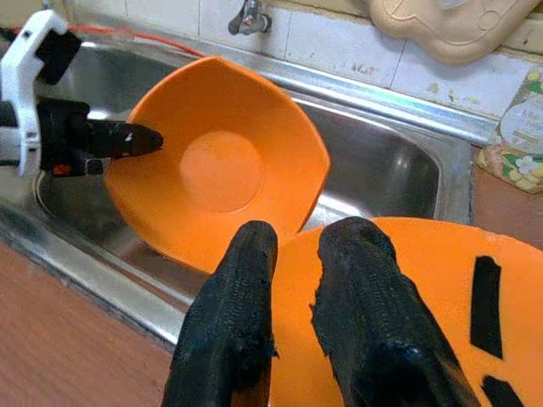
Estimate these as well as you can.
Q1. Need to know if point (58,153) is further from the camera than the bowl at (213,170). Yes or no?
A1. No

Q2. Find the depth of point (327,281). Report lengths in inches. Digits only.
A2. 3.6

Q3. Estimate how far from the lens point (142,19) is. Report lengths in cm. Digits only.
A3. 70.8

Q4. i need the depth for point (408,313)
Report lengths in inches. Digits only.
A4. 2.4

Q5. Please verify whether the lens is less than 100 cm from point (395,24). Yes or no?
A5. Yes

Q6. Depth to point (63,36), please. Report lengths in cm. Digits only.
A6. 25.4

